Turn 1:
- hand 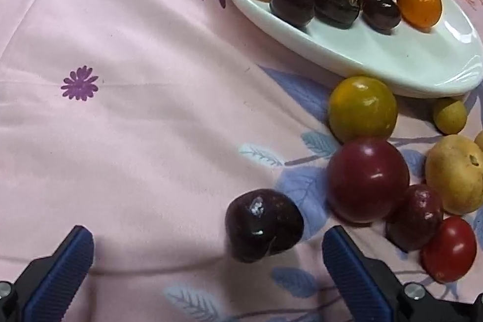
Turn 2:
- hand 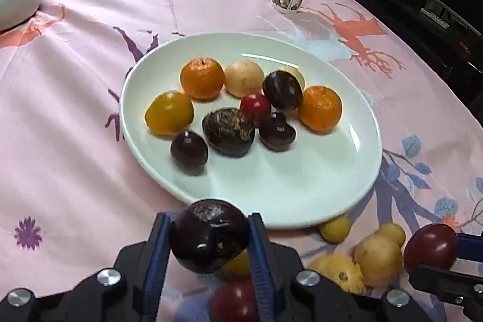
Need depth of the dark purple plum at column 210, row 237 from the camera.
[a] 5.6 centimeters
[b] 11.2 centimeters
b
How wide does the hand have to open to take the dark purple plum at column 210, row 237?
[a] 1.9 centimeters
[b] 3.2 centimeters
b
